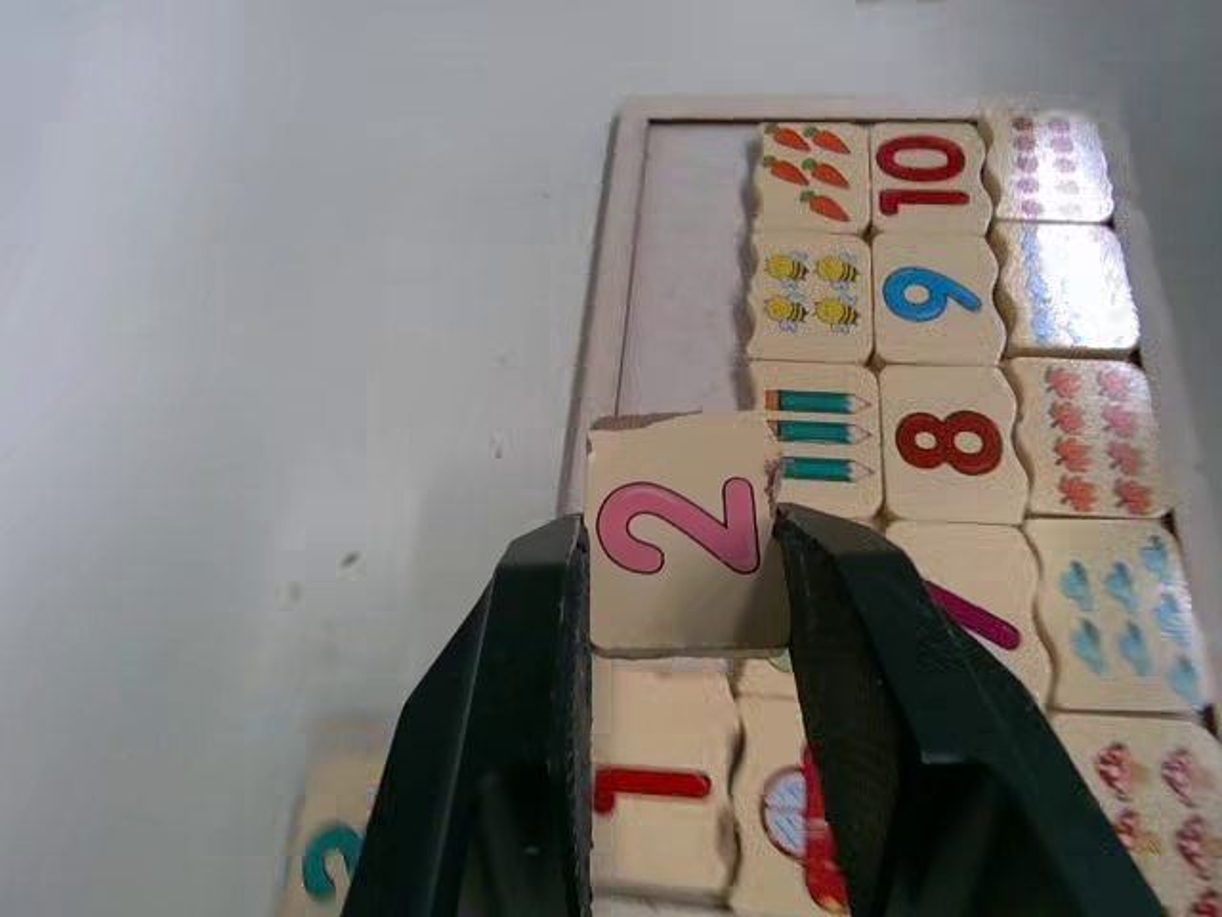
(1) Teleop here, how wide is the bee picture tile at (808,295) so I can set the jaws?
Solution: Approximately 2.7 cm.
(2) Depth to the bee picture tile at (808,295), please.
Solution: Approximately 17.4 cm.
